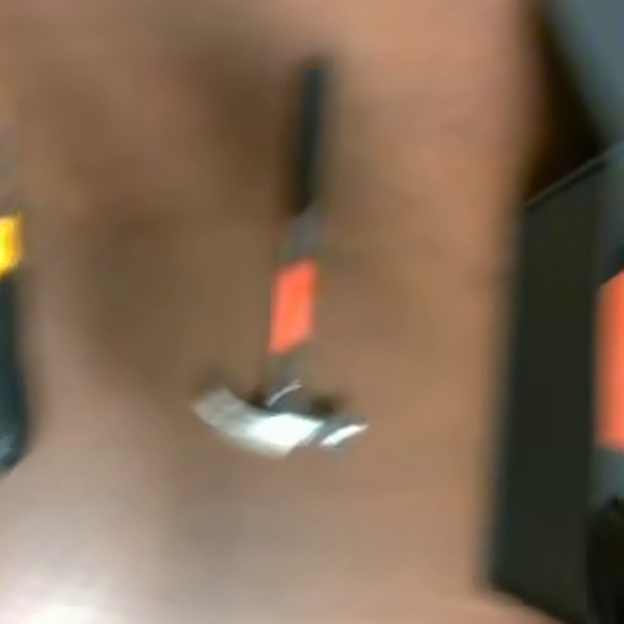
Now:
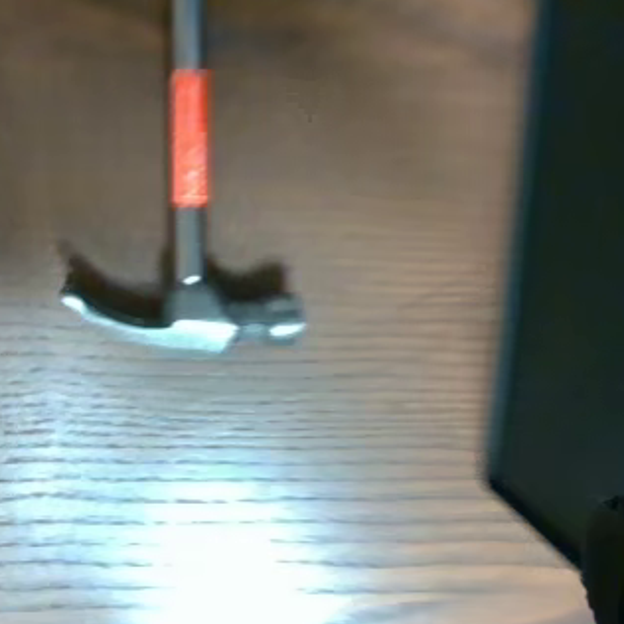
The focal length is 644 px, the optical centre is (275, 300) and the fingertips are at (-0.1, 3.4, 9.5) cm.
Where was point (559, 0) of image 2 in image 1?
[528, 248]
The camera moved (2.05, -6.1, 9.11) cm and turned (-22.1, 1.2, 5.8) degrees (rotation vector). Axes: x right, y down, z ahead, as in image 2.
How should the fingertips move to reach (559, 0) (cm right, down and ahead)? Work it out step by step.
In image 1: (528, 248)
Lens distortion: too large to triangulate
Depth by eye ≈ 18.9 cm
Right of the camera ≈ 8.5 cm
Down from the camera ≈ -8.9 cm
Offset = (right, down, depth) - fingertips = (8.5, -8.9, 18.9) - (-0.1, 3.4, 9.5) = (8.6, -12.3, 9.4) cm
Between the fingers? no
